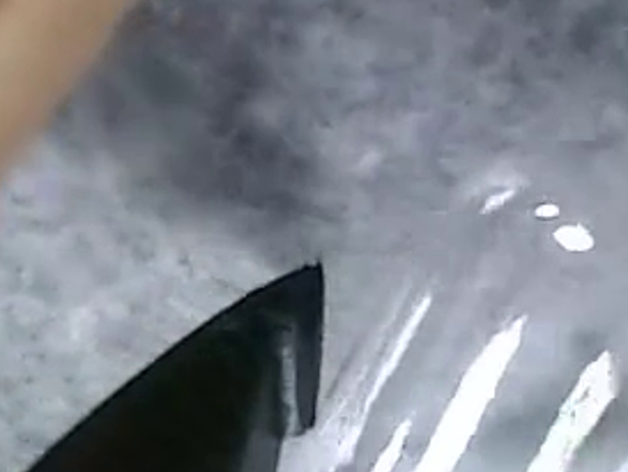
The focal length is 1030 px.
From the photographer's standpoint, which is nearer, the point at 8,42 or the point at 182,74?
the point at 8,42

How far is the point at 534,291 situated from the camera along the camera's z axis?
0.125 meters

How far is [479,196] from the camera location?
0.120m

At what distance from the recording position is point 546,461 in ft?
0.433

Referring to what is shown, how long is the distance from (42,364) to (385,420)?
43 millimetres

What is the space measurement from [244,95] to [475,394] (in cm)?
4.6

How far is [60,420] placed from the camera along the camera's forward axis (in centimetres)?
13.9

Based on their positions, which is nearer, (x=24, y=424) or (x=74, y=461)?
(x=74, y=461)

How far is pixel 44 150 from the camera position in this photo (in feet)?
0.391

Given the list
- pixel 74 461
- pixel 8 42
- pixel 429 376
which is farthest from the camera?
pixel 429 376

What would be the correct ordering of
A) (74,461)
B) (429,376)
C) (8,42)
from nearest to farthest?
(8,42) → (74,461) → (429,376)

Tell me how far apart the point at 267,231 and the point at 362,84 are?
0.072 ft

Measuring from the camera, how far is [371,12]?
10.9cm

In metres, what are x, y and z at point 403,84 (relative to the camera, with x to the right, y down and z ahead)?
(0.010, -0.017, 0.113)

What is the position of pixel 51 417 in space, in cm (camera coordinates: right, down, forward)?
(-3.3, 2.3, 13.9)

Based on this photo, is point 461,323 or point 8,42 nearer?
point 8,42

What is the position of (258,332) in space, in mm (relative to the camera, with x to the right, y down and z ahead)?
(-6, 10, 113)

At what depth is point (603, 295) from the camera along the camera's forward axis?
12.4 centimetres

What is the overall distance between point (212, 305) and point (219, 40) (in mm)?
34

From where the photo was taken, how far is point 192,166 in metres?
0.120

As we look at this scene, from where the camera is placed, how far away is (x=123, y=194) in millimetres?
122
